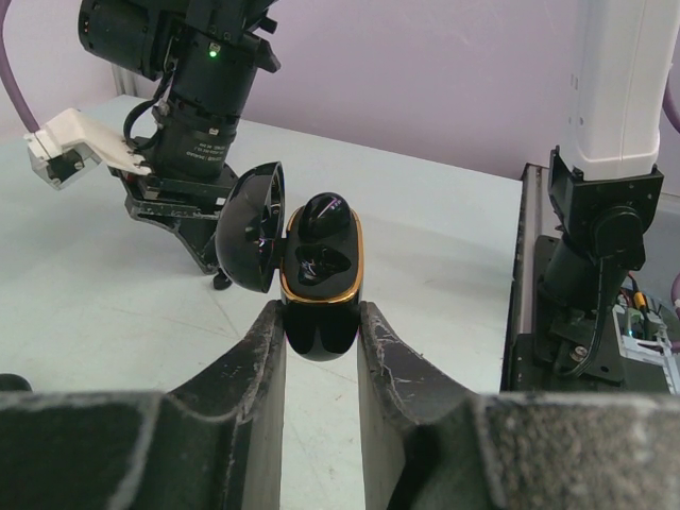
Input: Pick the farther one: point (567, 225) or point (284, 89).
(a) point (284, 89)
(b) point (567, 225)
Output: (a)
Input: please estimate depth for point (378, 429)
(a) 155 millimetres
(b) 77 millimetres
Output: (b)
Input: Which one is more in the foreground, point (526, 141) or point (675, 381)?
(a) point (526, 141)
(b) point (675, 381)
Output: (b)
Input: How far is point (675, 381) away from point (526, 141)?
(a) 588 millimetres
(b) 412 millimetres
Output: (b)
